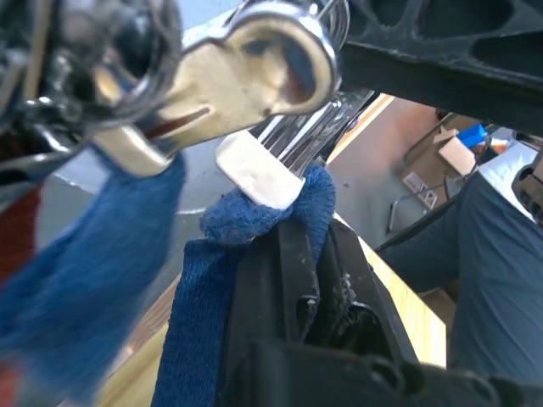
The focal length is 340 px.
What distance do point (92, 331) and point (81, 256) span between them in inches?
0.74

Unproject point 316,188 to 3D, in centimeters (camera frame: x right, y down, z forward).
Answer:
(1.0, -0.4, 7.8)

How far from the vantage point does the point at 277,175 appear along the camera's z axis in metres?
0.07

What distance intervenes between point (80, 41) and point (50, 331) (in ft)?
0.18

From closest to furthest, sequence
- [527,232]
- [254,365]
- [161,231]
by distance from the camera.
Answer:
1. [254,365]
2. [161,231]
3. [527,232]

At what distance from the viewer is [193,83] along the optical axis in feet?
0.18

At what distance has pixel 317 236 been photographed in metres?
0.08

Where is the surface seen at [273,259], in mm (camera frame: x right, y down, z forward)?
(0, 11, 69)

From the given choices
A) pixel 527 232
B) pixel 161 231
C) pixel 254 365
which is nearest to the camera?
pixel 254 365

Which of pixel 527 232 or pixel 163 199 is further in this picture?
pixel 527 232

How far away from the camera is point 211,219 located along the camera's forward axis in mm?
77

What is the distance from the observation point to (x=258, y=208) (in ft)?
0.23

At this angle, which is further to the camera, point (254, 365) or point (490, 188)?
point (490, 188)

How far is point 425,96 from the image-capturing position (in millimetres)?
63

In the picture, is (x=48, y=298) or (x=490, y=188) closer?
(x=48, y=298)

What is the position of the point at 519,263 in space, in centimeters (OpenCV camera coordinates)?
(42.4, 9.9, 57.7)

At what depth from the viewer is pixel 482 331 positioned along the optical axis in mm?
593

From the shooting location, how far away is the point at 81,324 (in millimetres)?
69

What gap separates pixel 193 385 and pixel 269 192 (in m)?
0.05

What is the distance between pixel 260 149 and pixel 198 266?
0.04 m

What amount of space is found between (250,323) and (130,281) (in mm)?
28

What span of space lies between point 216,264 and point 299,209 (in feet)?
0.09

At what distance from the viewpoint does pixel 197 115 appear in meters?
0.06
